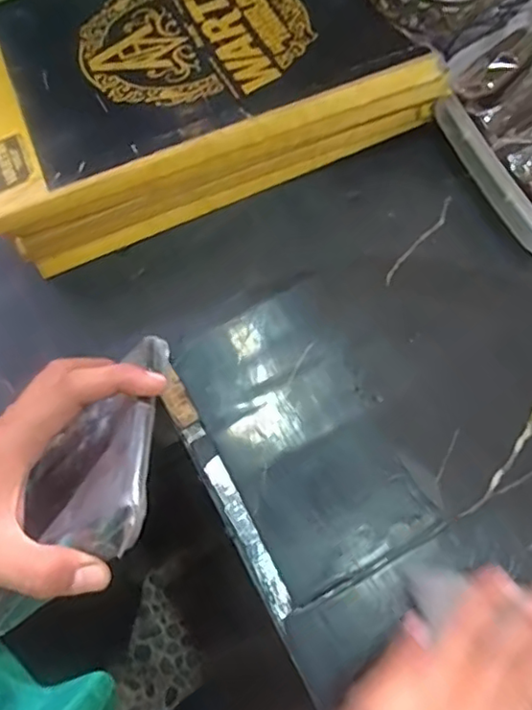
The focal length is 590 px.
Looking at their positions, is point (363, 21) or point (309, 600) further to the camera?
point (363, 21)

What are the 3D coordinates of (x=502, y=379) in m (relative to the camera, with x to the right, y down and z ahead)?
(0.180, 0.018, 0.464)

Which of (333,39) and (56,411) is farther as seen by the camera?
(333,39)

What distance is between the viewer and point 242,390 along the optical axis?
444 millimetres

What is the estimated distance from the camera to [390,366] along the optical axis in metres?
0.47

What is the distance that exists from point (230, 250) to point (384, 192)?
13.8cm

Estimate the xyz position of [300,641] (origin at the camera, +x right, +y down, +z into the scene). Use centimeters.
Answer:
(2.3, 19.2, 41.4)

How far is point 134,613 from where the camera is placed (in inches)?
47.75

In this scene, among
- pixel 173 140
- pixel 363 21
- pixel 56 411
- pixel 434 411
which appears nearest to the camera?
pixel 56 411

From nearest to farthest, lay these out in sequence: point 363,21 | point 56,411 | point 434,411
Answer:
point 56,411
point 434,411
point 363,21

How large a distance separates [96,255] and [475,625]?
1.231 ft

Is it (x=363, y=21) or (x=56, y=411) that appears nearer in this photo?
(x=56, y=411)

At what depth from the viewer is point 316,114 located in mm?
427

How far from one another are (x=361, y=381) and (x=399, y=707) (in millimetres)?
209

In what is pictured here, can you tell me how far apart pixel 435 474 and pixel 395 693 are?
0.474 ft

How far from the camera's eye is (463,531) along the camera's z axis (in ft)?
1.44

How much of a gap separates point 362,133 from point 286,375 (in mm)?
207

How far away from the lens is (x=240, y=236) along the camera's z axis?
476mm

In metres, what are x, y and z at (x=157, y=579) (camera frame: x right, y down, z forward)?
(-0.224, 0.457, 1.237)

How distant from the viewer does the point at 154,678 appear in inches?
46.12

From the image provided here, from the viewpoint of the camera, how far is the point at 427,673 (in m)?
0.38

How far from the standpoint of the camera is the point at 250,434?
0.44 meters

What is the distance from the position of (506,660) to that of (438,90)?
0.40 m
